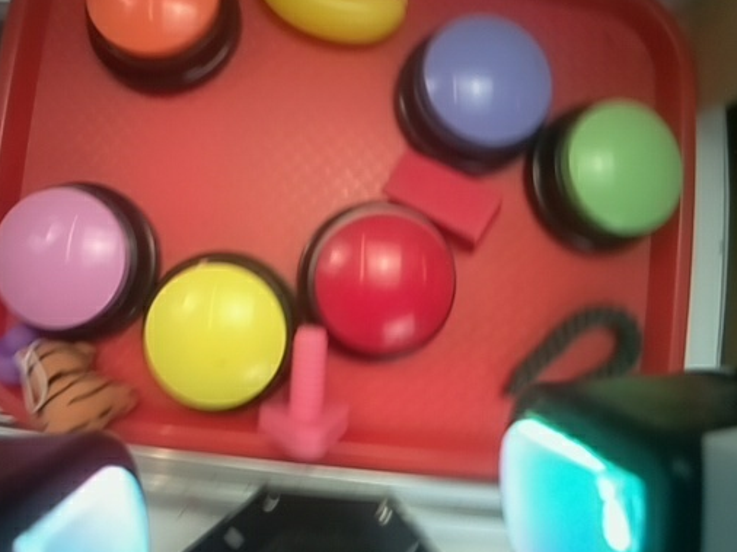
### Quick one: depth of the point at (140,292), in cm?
24.3 cm

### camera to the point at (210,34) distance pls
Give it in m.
0.244 m

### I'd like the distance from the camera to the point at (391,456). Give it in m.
0.263 m

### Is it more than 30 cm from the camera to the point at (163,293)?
No

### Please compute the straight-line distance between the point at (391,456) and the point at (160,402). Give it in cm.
13.0 cm

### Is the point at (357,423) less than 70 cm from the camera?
Yes

